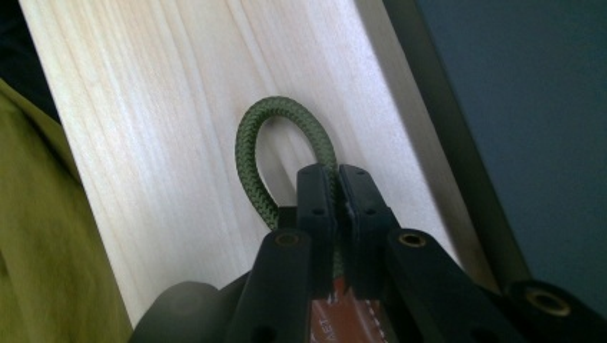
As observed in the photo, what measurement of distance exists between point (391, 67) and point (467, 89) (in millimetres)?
27

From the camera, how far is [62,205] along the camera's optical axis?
0.177 metres

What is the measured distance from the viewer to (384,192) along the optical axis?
112mm

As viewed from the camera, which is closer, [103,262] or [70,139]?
[70,139]

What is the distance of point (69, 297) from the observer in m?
0.168

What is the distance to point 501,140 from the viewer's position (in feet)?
0.346

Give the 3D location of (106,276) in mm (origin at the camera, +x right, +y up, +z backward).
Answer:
(-114, -61, -179)

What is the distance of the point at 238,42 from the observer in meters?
0.116

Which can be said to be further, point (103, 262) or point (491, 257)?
point (103, 262)

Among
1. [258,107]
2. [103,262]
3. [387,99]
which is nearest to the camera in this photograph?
[258,107]

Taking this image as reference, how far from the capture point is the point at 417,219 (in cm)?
11.1

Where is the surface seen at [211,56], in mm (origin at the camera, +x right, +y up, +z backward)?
(-35, 43, -117)

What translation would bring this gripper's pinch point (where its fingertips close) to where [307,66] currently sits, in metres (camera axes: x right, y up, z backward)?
(-0.007, 0.045, -0.001)

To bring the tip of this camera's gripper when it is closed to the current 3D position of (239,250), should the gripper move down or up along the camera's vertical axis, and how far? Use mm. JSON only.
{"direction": "down", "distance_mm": 24}

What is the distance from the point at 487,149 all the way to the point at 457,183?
15 mm

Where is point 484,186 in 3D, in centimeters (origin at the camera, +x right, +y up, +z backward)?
(6.0, -0.5, -10.2)

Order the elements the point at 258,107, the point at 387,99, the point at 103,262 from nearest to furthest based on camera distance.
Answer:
the point at 258,107
the point at 387,99
the point at 103,262

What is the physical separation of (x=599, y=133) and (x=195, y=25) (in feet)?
0.478

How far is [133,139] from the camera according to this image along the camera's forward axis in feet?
0.398

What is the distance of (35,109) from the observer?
0.202 m

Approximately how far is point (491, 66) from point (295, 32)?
6.9 centimetres

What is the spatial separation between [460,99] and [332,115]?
0.044m

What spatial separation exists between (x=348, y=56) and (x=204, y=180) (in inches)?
2.79

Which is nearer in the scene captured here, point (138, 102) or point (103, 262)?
point (138, 102)

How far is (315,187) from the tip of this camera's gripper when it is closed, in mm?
29

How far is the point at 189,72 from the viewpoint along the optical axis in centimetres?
11.8

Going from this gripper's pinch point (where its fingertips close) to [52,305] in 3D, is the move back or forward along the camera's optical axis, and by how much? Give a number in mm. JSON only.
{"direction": "forward", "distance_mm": 51}
